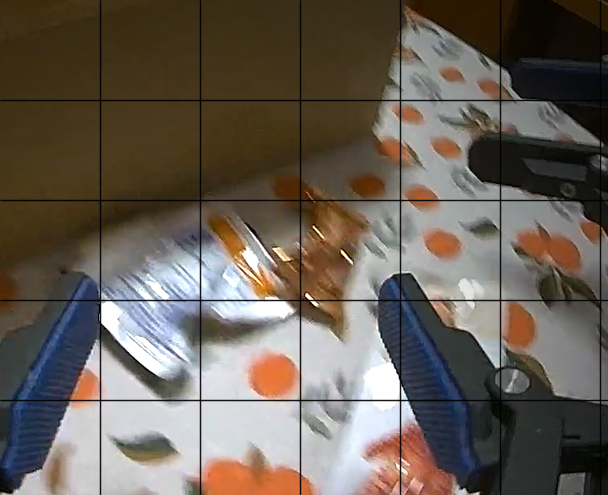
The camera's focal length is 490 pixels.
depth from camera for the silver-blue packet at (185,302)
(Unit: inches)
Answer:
approx. 7.7 in
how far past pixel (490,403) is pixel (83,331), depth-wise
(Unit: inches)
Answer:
approx. 0.9 in
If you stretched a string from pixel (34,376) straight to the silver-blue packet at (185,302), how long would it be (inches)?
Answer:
approx. 4.7 in
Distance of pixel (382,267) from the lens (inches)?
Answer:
approx. 9.5 in
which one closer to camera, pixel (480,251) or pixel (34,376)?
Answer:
pixel (34,376)
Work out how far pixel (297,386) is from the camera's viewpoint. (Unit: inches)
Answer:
approx. 7.8 in
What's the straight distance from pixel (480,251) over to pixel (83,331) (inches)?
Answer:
approx. 8.3 in
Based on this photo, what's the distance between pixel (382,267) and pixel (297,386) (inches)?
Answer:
approx. 3.0 in
